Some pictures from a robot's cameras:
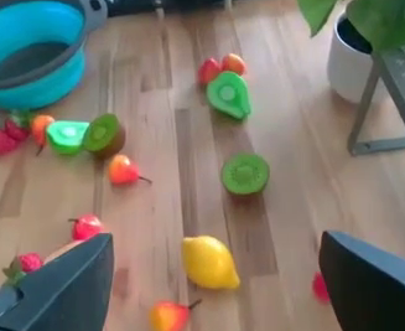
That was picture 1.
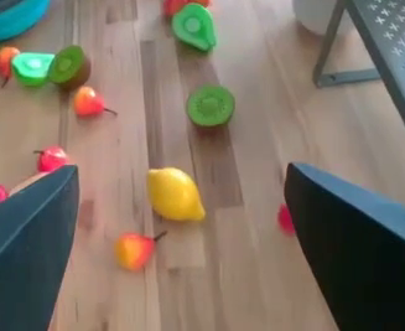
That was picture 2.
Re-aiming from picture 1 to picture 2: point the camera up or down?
Down.
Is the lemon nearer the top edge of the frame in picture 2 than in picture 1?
Yes.
